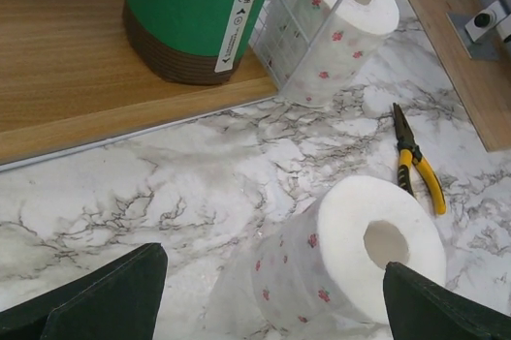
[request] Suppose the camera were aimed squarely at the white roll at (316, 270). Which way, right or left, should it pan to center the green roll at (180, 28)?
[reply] left
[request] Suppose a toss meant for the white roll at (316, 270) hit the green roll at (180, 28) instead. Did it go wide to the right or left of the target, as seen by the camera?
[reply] left
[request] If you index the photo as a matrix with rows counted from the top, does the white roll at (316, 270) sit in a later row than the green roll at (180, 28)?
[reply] yes
